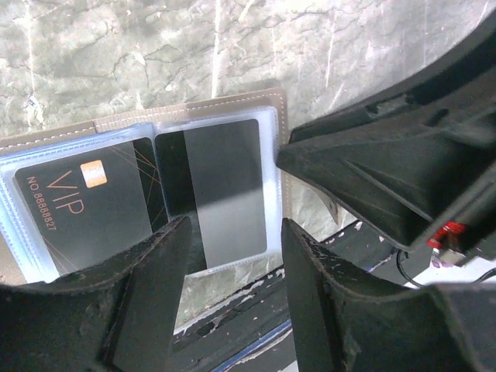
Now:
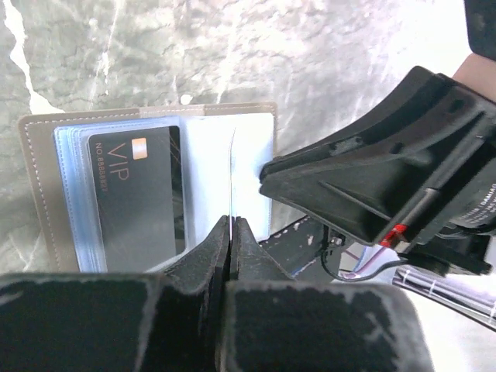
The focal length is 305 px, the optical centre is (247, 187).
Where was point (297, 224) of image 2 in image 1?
[360, 223]
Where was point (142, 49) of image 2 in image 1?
[82, 74]
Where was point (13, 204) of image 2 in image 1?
out of view
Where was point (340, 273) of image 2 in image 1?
[433, 263]
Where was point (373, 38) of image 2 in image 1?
out of view
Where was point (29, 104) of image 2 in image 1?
out of view
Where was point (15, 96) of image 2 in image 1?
out of view
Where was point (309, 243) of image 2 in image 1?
[381, 240]
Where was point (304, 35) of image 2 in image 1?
out of view
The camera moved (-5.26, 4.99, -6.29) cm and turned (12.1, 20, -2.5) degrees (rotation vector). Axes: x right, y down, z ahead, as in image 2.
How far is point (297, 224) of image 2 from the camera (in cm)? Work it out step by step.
In image 1: (360, 223)
Lens distortion: small
Without the rotation = (360, 223) rotated by (-12.1, -20, 2.5) degrees = (248, 290)
Parallax in y = 290 − 224 = 66 px
Pixels from centre = 290 − 187 = 103 px
Depth = (focal length × move down − pixels from centre × move ahead) ÷ parallax = (305 × 4.99 − 103 × (-6.29)) ÷ 66 = (1521.95 − (-647.87)) ÷ 66 = 2169.82 ÷ 66 = 32.9 cm
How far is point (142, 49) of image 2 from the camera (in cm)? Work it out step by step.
In image 1: (82, 74)
Lens distortion: small
Without the rotation = (82, 74) rotated by (-12.1, -20, 2.5) degrees = (-71, 110)
Parallax in x = -71 − 142 = -213 px
Pixels from centre = -71 − 247 = -318 px
Depth = (focal length × move right − pixels from centre × move ahead) ÷ parallax = (305 × (-5.26) − (-318) × (-6.29)) ÷ (-213) = (-1604.3 − 2000.22) ÷ (-213) = -3604.52 ÷ (-213) = 16.9 cm
